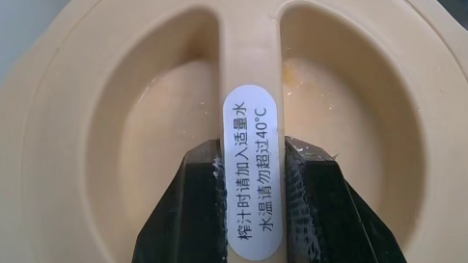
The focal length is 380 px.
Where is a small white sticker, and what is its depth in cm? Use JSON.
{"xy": [249, 107], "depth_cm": 9.4}
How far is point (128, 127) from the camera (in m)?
0.114
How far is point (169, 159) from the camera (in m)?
0.113
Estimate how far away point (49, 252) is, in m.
0.095
